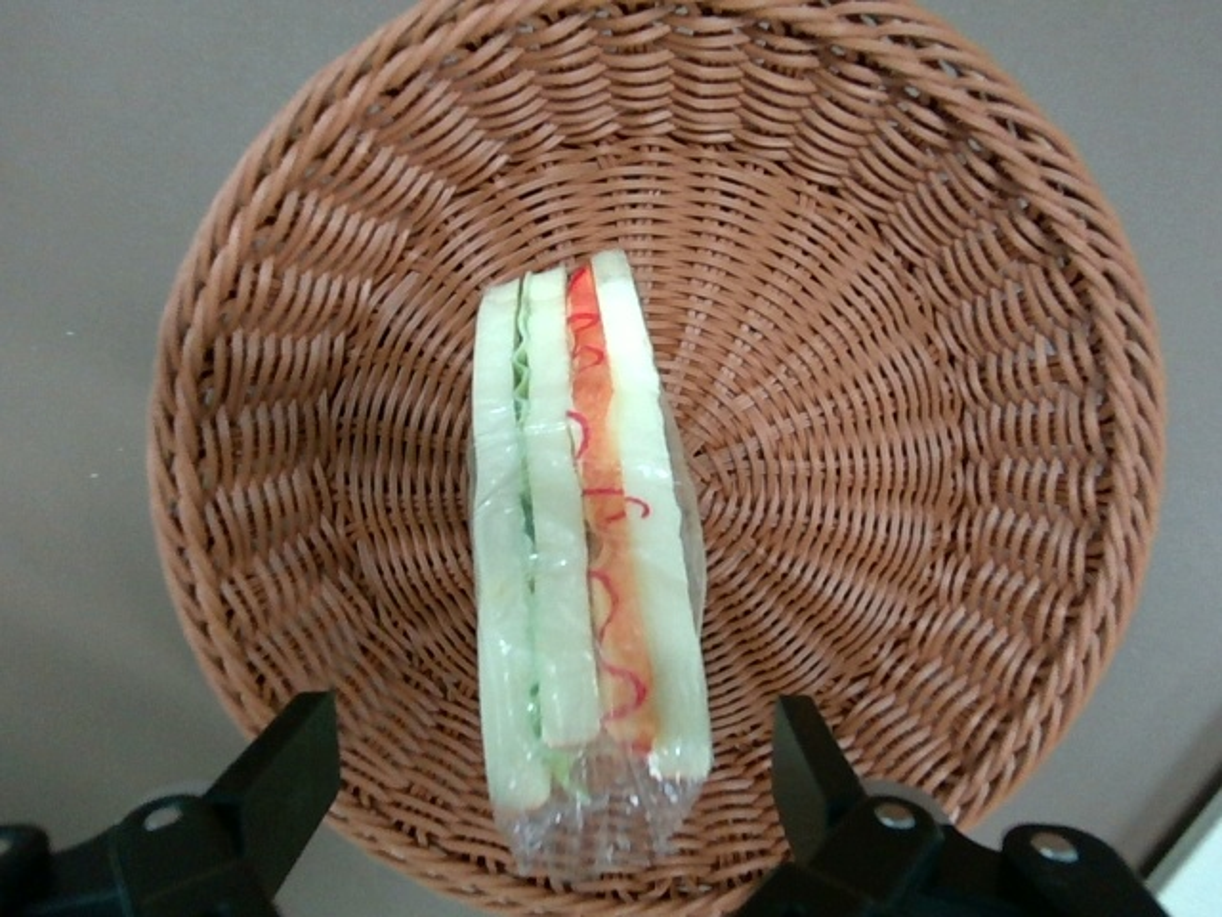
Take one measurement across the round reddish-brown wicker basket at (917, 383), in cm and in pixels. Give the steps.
Actual size ≈ 29.0 cm
Edge pixels: (147, 458), (1161, 458)
Size in the image = 1161 - 147 = 1014 px
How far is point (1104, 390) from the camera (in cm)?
21.1
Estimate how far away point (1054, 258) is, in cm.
20.5
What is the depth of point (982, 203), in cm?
20.9
